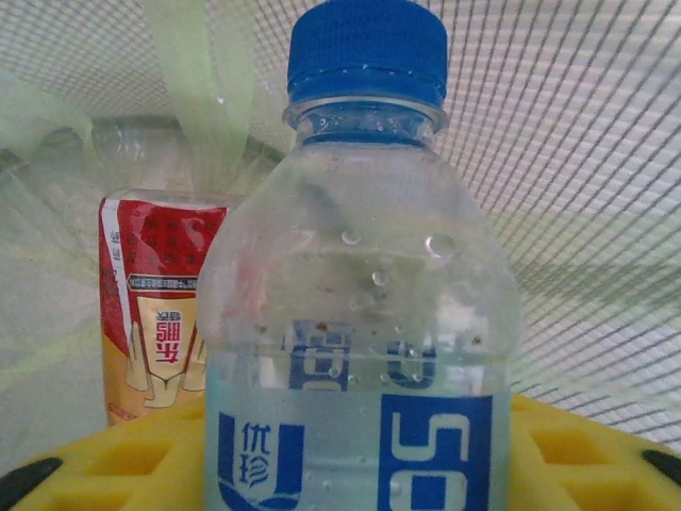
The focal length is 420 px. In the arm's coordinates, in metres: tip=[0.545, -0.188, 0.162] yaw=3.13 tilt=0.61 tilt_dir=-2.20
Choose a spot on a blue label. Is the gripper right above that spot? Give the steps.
Blue label: pixel (436, 439)
Where the gripper would land: (348, 410)
Offset right in the picture ~ -0.002 m
Offset up in the picture ~ 0.008 m (measured parallel to the ground, though from here the point appears below the landing spot)
Picture right, in the arm's axes = (cos(yaw), sin(yaw)) = (cos(3.13), sin(3.13)) = (-1.000, 0.012)
Picture up, in the arm's axes = (-sin(yaw), cos(yaw)) = (-0.012, -1.000)
Move = offset right * picture right + offset up * picture up = -0.002 * (-1.000, 0.012) + 0.008 * (-0.012, -1.000) = (0.002, -0.008) m
New position = tip + move = (0.545, -0.188) + (0.002, -0.008) = (0.547, -0.196) m
Length of the move = sqrt(0.002**2 + (-0.008)**2) = 0.008 m
Lined up (within 0.02 m)? 0.008 < 0.02, so yes
